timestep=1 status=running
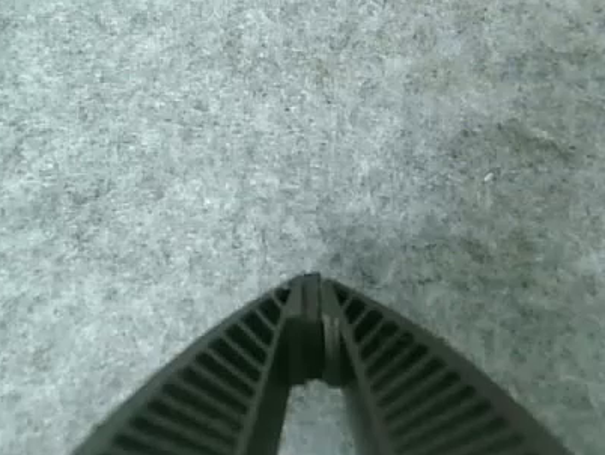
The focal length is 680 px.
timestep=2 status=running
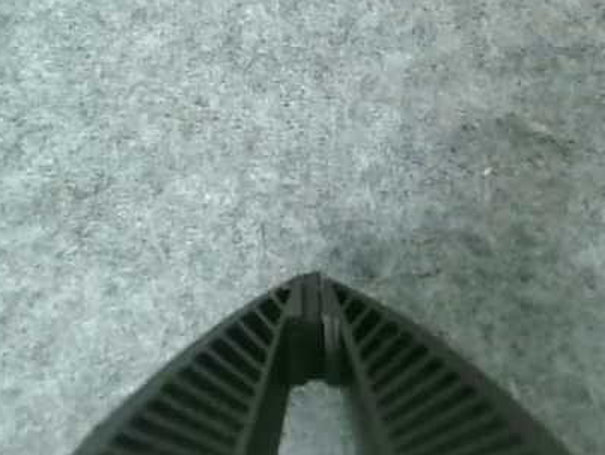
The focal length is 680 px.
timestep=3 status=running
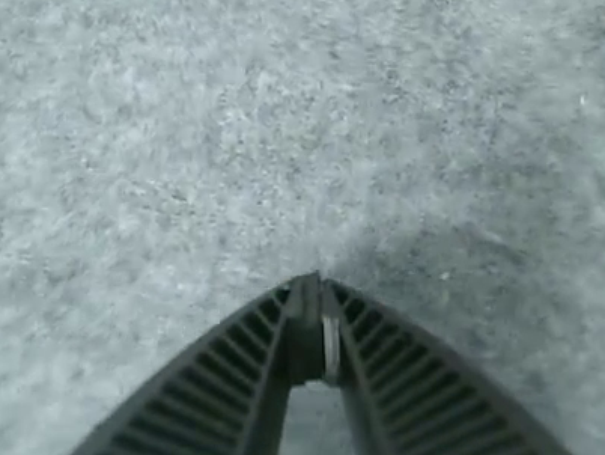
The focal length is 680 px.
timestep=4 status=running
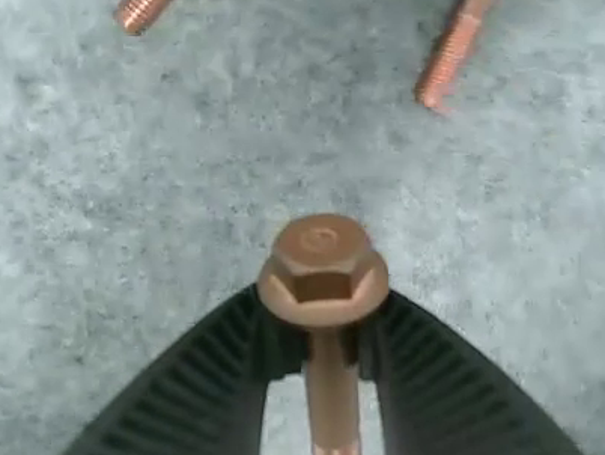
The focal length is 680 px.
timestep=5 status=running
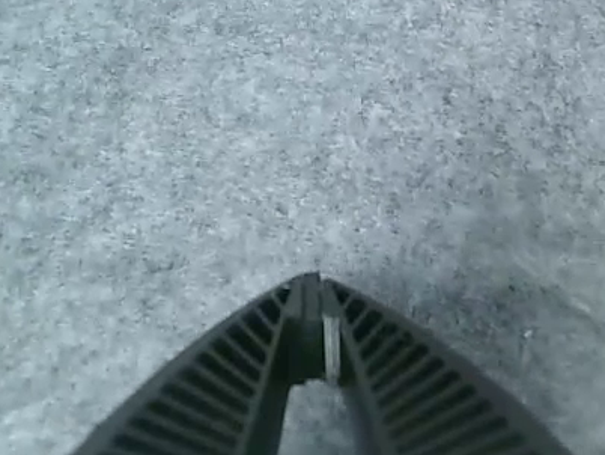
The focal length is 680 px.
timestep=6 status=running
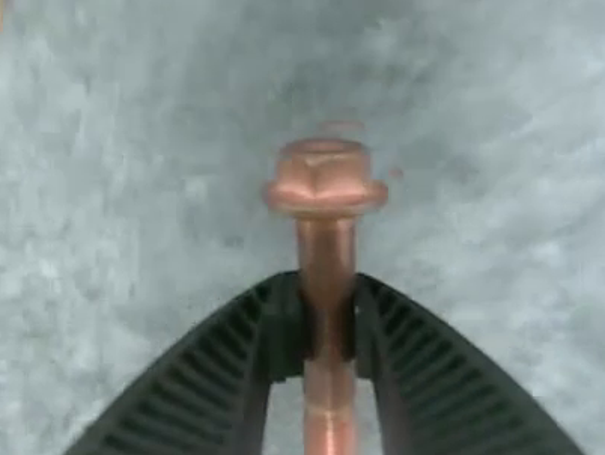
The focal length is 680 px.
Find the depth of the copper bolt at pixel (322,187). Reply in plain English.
I'd say 11.1 cm.
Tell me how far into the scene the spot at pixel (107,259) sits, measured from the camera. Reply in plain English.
Looks like 17.8 cm.
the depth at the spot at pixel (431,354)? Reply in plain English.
Roughly 9.9 cm from the viewpoint.
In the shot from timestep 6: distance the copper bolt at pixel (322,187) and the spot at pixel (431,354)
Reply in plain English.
~3.2 cm
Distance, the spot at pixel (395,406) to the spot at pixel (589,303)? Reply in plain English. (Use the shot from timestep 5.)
Best guess: 10.9 cm.
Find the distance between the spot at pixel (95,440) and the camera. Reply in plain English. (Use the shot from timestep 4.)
Maybe 9.0 cm.
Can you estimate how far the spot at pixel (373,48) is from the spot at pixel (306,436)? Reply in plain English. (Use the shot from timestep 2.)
approx 9.6 cm
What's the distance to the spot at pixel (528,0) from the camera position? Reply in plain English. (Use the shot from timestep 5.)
Close to 22.3 cm.
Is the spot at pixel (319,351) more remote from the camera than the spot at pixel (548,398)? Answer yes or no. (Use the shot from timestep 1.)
no
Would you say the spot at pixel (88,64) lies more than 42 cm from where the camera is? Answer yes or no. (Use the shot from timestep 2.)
no
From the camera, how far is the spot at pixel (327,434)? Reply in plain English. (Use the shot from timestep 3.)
I'd say 16.6 cm.
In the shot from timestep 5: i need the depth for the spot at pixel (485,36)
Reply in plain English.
Its depth is about 21.7 cm.
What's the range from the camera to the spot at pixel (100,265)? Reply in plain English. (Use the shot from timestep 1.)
That's 16.8 cm.
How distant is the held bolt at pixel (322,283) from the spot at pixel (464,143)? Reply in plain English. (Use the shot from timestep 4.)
~11.3 cm
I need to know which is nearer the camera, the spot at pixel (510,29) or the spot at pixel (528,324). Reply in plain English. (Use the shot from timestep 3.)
the spot at pixel (528,324)
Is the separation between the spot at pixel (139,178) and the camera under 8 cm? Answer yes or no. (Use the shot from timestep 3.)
no
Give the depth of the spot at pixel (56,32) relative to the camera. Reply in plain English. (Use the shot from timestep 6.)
It's about 17.3 cm away.
